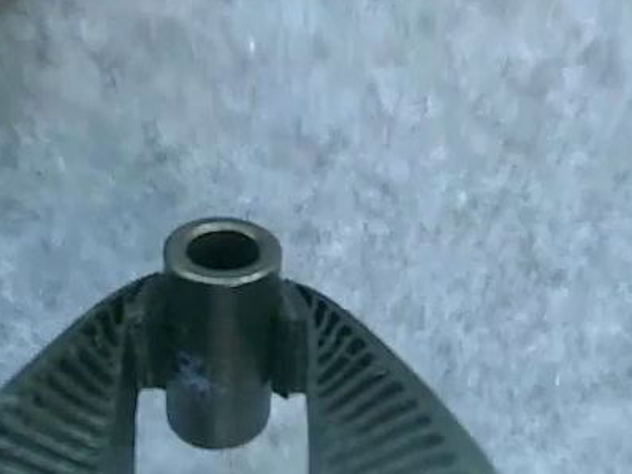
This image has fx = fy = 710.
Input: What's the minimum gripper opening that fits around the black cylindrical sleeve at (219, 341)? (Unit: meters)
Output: approx. 0.016 m
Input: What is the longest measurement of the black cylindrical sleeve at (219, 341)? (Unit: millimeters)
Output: approx. 38 mm
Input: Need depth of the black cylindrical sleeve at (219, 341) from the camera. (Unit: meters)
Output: approx. 0.109 m
